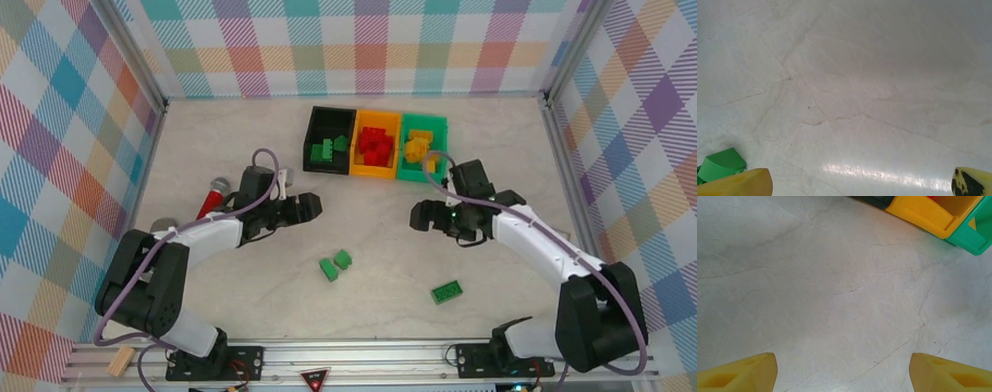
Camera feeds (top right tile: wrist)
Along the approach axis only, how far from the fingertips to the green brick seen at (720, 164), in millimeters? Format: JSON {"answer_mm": 100}
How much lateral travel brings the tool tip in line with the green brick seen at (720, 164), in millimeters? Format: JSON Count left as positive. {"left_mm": 156}
